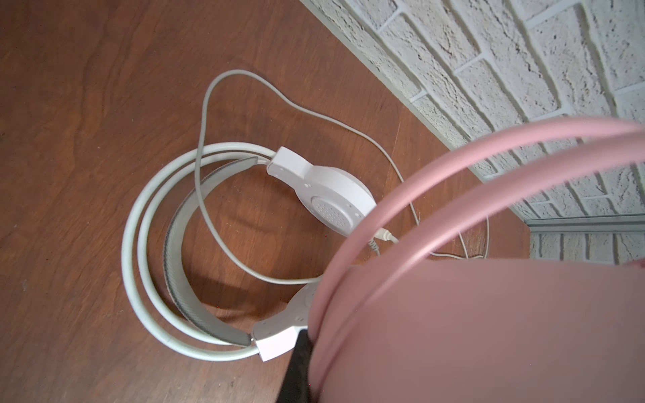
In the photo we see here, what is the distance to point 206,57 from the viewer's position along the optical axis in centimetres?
24.1

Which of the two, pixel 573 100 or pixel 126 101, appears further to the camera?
pixel 573 100

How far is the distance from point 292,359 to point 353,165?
0.287 metres

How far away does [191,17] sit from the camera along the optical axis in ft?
0.776

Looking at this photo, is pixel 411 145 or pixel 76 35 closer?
pixel 76 35

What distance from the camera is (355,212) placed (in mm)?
211

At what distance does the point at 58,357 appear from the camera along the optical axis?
171 millimetres

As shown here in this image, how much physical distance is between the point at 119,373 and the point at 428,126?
0.543 meters

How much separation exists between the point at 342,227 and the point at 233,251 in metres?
0.120

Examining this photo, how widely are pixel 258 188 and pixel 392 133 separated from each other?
253mm

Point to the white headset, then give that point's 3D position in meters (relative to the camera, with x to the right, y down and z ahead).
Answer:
(332, 195), at (0.014, -0.012, 0.213)

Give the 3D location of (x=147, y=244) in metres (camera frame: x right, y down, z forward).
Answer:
(-0.152, 0.029, 0.203)

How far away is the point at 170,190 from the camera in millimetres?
215

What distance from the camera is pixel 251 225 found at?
0.252 meters

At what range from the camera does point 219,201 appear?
0.237 m

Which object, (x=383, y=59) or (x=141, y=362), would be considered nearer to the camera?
(x=141, y=362)

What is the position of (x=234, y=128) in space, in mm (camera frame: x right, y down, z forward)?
(-91, -84, 250)

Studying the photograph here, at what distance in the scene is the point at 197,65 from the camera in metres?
0.236
